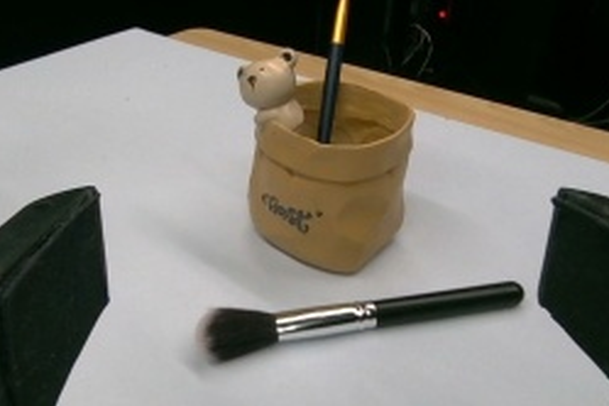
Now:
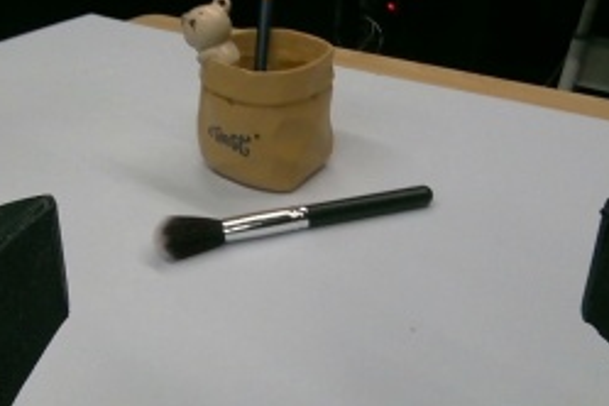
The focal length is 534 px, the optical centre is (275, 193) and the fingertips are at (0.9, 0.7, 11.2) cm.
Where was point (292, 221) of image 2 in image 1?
[356, 320]
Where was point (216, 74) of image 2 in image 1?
[276, 141]
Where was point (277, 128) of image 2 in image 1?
[344, 207]
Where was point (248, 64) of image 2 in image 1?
[312, 127]
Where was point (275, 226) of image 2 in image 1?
[336, 325]
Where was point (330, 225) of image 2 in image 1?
[400, 326]
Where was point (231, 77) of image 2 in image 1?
[293, 146]
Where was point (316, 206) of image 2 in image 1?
[386, 303]
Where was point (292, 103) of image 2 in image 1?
[363, 181]
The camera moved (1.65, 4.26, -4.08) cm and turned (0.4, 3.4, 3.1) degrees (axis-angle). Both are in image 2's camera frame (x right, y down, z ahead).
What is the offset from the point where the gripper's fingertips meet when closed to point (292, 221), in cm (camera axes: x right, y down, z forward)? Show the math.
In image 1: (356, 320)
Lens distortion: small
Corrected for the turn = (356, 320) rotated by (-0.4, -3.4, -3.1) degrees = (331, 319)
Shift in y = 319 - 221 = 98 px
Pixels from centre = 319 - 193 = 126 px
Depth = (focal length * move down - pixels from centre * move ahead) / shift = (534 * 4.26 - 126 * (-4.08)) / 98 = (2274.84 - (-514.08)) / 98 = 2788.92 / 98 = 28.5 cm
Right of the camera = (x - centre x) * depth / focal length = (292 - 275) * 28.5 / 534 = 0.9 cm
Down from the camera = (y - centre y) * depth / focal length = (221 - 193) * 28.5 / 534 = 1.5 cm
From the fingertips = (right, down, depth) - fingertips = (0.9, 1.5, 28.5) - (0.9, 0.7, 11.2) = (0.0, 0.8, 17.3) cm
Between the fingers? no
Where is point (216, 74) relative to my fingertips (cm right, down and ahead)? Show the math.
In image 1: (276, 141)
Lens distortion: small
Corrected for the turn = (276, 141) rotated by (-0.4, -3.4, -3.1) degrees = (242, 146)
Shift in y = 146 - 74 = 72 px
Pixels from centre = 146 - 193 = -47 px
Depth = (focal length * move down - pixels from centre * move ahead) / shift = (534 * 4.26 - (-47) * (-4.08)) / 72 = (2274.84 - 191.76) / 72 = 2083.08 / 72 = 28.9 cm
Right of the camera = (x - centre x) * depth / focal length = (216 - 275) * 28.9 / 534 = -3.2 cm
Down from the camera = (y - centre y) * depth / focal length = (74 - 193) * 28.9 / 534 = -6.4 cm
From the fingertips = (right, down, depth) - fingertips = (-3.2, -6.4, 28.9) - (0.9, 0.7, 11.2) = (-4.1, -7.1, 17.7) cm
Between the fingers? no
